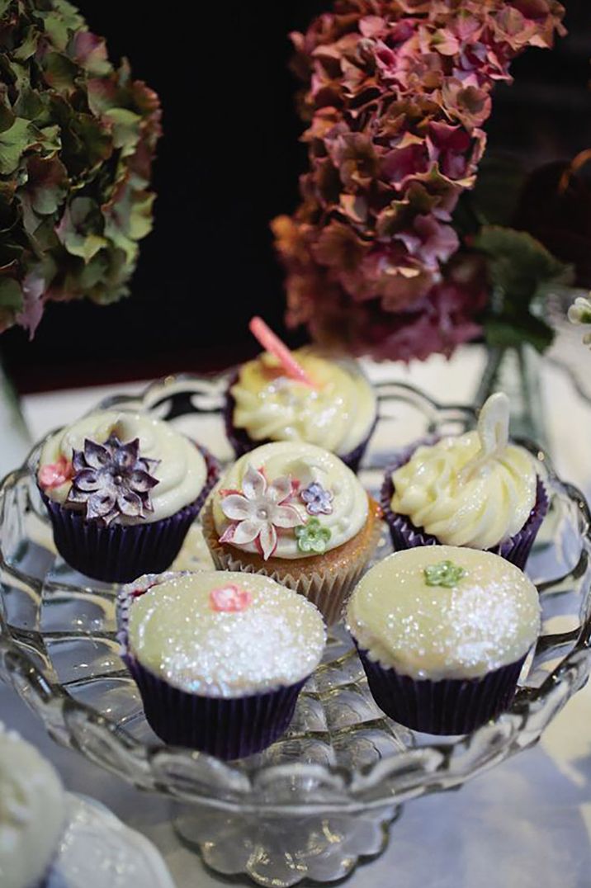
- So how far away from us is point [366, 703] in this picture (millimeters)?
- Its depth is about 582 mm.
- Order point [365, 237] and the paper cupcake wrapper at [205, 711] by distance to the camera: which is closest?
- Closer: the paper cupcake wrapper at [205, 711]
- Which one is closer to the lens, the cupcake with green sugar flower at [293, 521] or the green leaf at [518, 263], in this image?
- Going with the cupcake with green sugar flower.
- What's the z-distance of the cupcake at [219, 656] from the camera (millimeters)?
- 530 mm or so.
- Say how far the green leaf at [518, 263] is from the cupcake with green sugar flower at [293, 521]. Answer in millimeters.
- ~174 mm
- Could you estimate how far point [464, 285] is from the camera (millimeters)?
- Point [464, 285] sits about 702 mm away.
